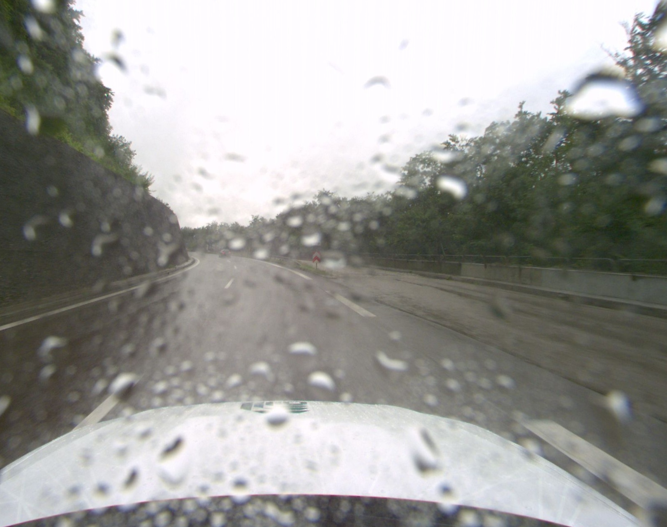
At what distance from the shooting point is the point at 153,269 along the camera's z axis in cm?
2519

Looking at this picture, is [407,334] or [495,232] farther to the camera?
[495,232]

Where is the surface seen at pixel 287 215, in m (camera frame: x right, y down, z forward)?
(-3.18, -3.13, 26.59)

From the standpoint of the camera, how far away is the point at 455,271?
24.6m

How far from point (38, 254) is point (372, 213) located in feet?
144

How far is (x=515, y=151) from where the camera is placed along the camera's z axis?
47.7m

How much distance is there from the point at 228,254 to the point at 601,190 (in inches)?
2238

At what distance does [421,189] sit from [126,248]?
2018 inches

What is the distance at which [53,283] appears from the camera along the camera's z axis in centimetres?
1217

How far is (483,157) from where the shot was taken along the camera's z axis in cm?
4207

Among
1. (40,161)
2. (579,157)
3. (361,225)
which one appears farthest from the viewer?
(361,225)

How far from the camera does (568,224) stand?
2434 cm

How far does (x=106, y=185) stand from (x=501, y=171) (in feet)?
86.9

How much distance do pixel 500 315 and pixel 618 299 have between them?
5.32 meters

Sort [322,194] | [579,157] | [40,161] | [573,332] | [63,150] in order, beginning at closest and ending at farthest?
[573,332] → [40,161] → [63,150] → [322,194] → [579,157]

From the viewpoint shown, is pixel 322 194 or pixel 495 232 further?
pixel 495 232

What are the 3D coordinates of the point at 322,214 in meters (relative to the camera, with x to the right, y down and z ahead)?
(-0.92, -3.20, 26.83)

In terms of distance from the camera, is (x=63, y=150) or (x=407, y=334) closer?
(x=407, y=334)

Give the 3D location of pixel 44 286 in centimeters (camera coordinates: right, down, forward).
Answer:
(-924, 75, 1174)

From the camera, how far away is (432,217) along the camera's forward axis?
3737cm

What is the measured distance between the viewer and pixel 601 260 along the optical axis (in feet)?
70.1

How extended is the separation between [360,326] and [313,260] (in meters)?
18.8

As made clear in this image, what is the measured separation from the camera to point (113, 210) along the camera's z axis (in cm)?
2005
